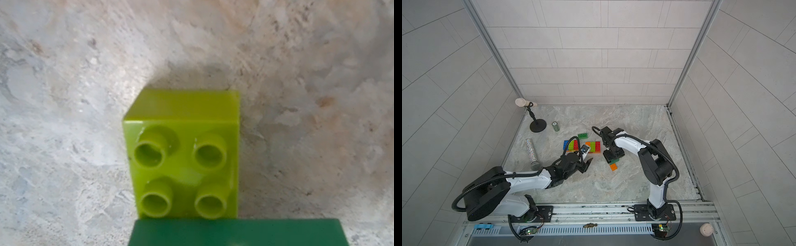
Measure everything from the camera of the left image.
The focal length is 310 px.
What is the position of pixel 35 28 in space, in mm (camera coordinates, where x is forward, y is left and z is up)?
(100, 49, 28)

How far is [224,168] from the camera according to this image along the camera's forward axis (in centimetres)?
8.7

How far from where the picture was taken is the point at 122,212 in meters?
0.130

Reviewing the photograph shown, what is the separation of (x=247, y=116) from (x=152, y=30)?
4.0cm

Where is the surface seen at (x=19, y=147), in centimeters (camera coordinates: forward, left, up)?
(12.2, 6.3, -0.7)

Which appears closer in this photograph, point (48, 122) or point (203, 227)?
point (203, 227)

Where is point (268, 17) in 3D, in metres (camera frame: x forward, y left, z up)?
(0.087, -0.021, 0.029)

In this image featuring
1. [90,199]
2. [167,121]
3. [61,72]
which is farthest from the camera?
[90,199]

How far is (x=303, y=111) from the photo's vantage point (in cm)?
10.0

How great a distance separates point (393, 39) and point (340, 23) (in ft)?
0.056

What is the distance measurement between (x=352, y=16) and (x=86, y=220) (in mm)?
122

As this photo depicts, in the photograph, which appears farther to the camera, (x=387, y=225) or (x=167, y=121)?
(x=387, y=225)

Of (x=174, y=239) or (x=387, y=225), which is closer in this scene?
(x=174, y=239)

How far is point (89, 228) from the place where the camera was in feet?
0.449

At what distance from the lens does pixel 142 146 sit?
86 mm

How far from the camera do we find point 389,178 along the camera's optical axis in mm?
107

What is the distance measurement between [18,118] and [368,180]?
0.126 meters

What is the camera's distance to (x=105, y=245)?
0.141 metres

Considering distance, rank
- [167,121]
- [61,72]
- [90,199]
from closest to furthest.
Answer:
1. [167,121]
2. [61,72]
3. [90,199]

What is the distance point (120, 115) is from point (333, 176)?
0.078 meters

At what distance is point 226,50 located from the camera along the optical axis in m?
0.094

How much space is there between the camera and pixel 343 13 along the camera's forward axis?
8.3 centimetres

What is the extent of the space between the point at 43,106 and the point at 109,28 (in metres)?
0.037
